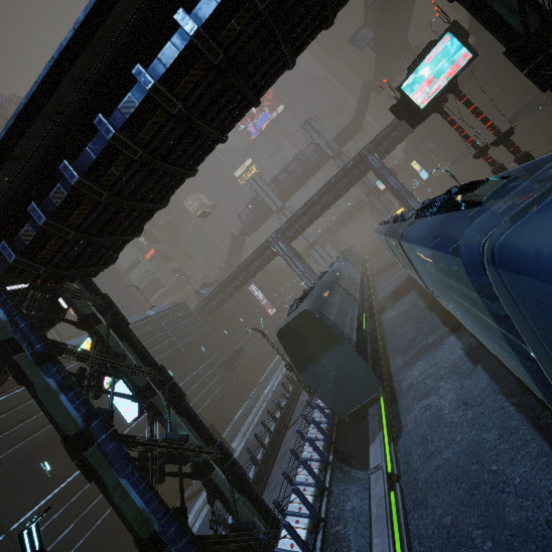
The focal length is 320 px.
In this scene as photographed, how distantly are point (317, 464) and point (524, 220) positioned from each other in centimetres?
1156

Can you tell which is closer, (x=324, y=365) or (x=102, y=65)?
(x=102, y=65)

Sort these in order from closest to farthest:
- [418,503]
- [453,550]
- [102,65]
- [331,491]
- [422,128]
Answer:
[102,65] → [453,550] → [418,503] → [331,491] → [422,128]

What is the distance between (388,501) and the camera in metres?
9.25

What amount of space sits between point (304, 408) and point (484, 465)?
1175cm

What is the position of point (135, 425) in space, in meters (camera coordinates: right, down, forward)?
(-10.13, 10.74, 24.04)

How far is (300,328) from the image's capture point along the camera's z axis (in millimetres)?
14291

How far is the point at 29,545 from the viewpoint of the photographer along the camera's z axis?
656 cm

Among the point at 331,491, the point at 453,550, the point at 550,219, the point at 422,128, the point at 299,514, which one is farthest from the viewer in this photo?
the point at 422,128

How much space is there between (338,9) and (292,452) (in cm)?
1404

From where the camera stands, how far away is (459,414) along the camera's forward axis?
36.4 ft

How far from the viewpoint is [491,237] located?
390cm

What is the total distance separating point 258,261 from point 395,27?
119 ft

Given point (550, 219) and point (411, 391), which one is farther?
point (411, 391)

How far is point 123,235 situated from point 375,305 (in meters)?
28.9

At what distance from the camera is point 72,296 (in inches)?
394

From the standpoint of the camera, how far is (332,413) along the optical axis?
15.4 metres

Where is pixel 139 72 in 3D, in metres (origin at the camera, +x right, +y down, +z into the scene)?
(-2.74, -4.11, 6.30)

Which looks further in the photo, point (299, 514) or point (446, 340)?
point (446, 340)

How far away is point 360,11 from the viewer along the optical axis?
7588 cm

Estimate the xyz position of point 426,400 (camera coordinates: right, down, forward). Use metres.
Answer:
(6.07, 4.98, 13.18)

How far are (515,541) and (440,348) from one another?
977 centimetres

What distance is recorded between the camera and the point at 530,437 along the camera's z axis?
8460 millimetres
